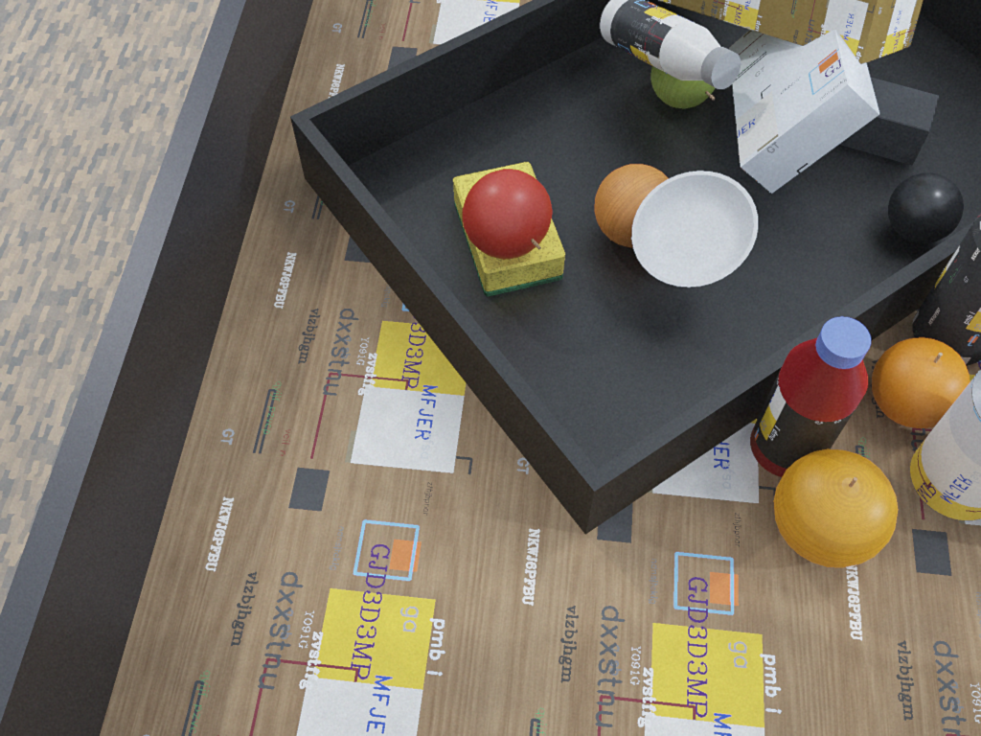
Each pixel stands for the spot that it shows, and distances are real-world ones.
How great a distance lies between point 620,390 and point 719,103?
1.043 feet

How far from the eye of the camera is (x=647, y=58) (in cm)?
86.9

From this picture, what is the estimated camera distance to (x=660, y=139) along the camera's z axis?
91.7cm

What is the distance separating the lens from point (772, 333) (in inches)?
32.00

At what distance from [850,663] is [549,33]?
58.6cm

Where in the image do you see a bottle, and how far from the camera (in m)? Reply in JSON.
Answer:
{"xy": [812, 396], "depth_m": 0.661}

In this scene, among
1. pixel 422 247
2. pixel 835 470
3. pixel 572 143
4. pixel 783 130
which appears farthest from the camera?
pixel 572 143

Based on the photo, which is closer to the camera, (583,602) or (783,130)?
(583,602)

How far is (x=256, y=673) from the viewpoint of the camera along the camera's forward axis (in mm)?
682

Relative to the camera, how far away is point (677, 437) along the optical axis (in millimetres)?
689

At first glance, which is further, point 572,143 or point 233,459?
point 572,143

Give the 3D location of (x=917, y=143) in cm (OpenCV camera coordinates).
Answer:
(36.2, -19.1, 87.9)

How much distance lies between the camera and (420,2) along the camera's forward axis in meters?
1.013

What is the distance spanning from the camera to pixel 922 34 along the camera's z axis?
0.984m

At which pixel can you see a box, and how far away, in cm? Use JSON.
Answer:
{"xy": [796, 103], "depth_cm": 80.2}

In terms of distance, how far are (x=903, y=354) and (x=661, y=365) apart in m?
0.174

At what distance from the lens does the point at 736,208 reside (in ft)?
2.568

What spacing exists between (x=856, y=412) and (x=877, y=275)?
13.0 cm

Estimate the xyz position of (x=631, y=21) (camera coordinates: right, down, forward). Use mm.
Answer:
(119, -292, 873)
